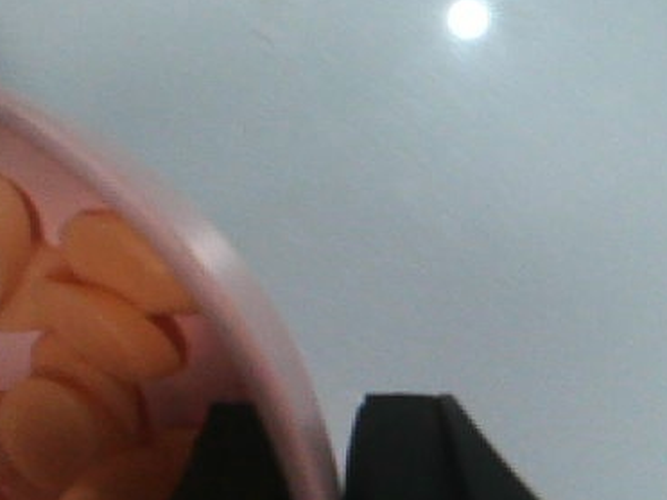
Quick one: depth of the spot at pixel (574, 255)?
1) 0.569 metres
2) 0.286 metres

2

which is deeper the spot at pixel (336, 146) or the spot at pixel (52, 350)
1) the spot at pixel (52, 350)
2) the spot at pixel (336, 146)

2

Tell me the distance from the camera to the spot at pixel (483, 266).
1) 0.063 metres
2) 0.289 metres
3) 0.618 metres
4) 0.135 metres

2

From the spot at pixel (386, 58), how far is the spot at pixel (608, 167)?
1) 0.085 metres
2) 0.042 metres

1

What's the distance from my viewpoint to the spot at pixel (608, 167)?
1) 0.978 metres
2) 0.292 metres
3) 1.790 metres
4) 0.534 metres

2

